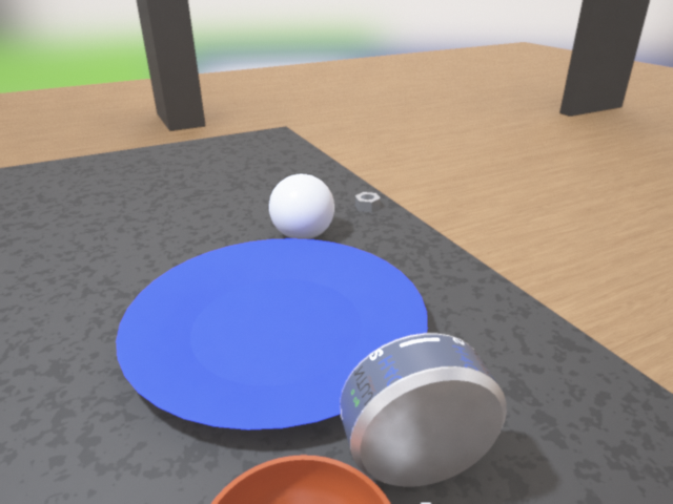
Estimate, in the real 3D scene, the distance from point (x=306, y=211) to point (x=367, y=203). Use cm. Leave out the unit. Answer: 11.3
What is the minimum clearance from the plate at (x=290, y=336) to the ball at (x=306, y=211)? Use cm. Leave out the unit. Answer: 1.0
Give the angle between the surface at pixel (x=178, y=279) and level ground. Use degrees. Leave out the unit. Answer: 16
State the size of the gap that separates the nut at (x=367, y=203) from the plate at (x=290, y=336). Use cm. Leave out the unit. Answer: 11.2
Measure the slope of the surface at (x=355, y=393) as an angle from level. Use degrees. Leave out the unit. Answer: 60
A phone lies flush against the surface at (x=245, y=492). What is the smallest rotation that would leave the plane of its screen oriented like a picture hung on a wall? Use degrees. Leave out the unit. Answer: 13
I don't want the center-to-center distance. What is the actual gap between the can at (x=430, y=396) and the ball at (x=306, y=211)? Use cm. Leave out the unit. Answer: 24.3
